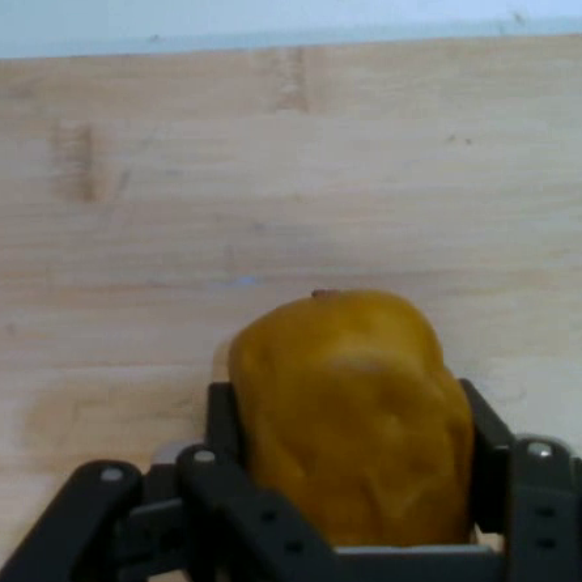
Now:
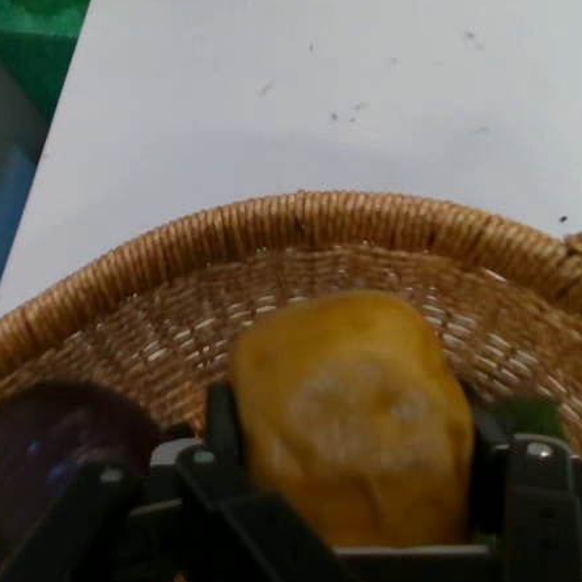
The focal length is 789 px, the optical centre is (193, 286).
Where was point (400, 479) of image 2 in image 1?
moved
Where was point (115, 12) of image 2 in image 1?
out of view
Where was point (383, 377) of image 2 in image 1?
moved
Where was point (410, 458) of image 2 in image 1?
moved
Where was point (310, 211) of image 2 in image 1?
out of view
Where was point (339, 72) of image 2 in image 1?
out of view
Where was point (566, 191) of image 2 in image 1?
out of view
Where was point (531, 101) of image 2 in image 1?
out of view
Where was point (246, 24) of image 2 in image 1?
out of view
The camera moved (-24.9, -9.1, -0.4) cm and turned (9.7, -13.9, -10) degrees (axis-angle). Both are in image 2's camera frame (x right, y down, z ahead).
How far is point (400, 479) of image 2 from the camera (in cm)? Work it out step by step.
In image 1: it moved, so can't triangulate
Depth by eye ≈ 14.3 cm
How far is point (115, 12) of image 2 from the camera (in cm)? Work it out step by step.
In image 1: out of view, so can't triangulate
Depth by eye ≈ 42.8 cm
